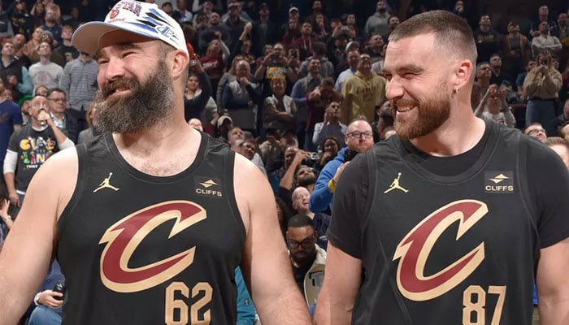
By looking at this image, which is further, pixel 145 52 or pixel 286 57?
pixel 286 57

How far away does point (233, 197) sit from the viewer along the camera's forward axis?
3020 mm

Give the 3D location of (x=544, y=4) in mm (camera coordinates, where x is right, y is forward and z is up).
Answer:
(4952, 17297, 3014)

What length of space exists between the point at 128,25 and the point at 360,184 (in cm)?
94

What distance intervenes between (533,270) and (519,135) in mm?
463

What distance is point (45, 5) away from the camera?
15289 mm

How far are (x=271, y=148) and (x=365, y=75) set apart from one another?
194 centimetres

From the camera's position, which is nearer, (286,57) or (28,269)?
(28,269)

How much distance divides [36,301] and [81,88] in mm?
5925

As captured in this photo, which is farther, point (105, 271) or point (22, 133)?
point (22, 133)

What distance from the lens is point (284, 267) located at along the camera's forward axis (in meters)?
3.09

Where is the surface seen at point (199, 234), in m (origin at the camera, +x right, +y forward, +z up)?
(-0.27, 2.94, -0.23)

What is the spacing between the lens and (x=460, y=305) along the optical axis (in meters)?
2.89

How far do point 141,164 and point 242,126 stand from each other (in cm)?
898

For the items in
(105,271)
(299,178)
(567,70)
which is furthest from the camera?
(567,70)

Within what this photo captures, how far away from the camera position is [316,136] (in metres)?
11.3

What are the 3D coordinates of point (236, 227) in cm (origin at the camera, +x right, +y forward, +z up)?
(-16, 299, -21)

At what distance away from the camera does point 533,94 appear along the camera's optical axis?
12.4 meters

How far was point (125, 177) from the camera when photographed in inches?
117

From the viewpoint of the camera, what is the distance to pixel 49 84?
12.7m

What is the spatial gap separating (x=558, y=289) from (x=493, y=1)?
15770 millimetres

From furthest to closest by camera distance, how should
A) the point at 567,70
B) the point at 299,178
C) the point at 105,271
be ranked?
1. the point at 567,70
2. the point at 299,178
3. the point at 105,271

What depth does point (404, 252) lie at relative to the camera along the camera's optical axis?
9.66 feet
